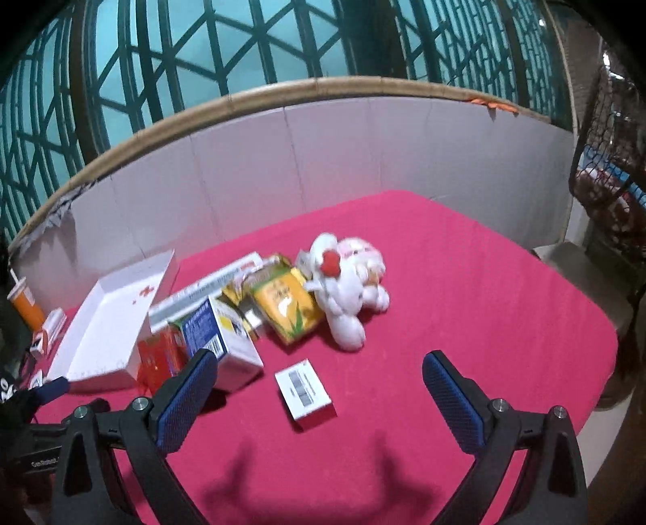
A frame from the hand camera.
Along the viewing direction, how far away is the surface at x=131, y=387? Maybe 0.242 metres.
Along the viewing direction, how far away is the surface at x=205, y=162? Maybe 0.425 metres.
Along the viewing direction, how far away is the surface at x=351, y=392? Maybe 0.211 metres.
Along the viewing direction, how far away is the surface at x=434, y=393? Maybe 0.094 metres.
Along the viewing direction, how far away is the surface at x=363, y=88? Maybe 0.474 metres.
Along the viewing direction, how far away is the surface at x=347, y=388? Maybe 0.215 metres.
